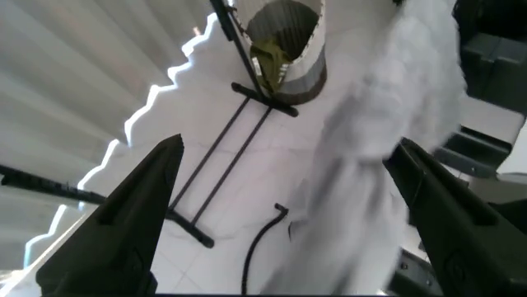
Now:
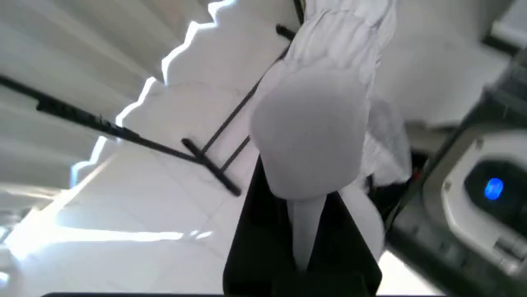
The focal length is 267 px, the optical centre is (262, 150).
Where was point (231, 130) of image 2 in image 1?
[199, 183]
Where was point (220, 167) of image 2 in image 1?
[190, 220]
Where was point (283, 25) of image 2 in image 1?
[238, 83]
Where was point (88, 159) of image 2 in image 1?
[47, 232]
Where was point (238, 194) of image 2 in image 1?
[211, 245]
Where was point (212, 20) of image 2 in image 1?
[171, 82]
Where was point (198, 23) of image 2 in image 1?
[158, 86]
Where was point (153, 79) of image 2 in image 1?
[116, 141]
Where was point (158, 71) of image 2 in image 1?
[121, 133]
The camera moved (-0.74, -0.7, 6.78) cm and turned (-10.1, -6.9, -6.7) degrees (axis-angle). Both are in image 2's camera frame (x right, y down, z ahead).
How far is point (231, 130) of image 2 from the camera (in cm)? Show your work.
In image 1: (199, 183)
Lens distortion: small
Without the rotation = (199, 183) rotated by (10.1, 6.9, 6.7) degrees = (232, 130)
Parallax in x = 232 - 231 = 1 px, too small to triangulate
Depth by eye ≈ 126.1 cm
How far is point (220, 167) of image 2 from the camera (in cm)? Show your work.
In image 1: (190, 220)
Lens distortion: small
Without the rotation = (190, 220) rotated by (10.1, 6.9, 6.7) degrees = (220, 164)
Parallax in y = 164 - 167 = -3 px, too small to triangulate
Depth by eye ≈ 123.2 cm
